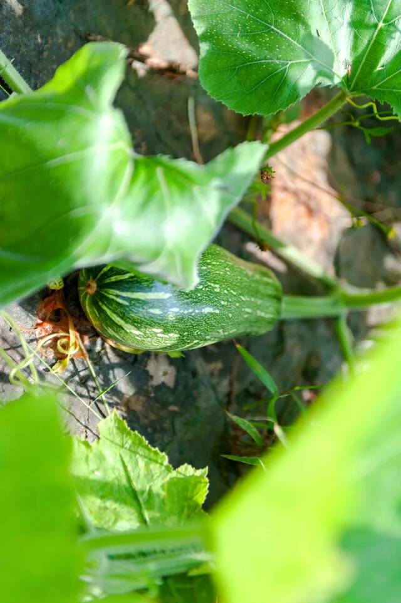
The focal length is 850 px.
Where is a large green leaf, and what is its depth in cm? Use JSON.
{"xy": [133, 481], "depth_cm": 62.4}
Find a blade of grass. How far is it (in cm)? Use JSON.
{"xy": [258, 370], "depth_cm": 70.7}
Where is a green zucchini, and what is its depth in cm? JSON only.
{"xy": [178, 309], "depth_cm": 65.0}
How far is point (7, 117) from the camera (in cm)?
51.7
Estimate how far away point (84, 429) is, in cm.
67.0
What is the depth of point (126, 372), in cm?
70.4
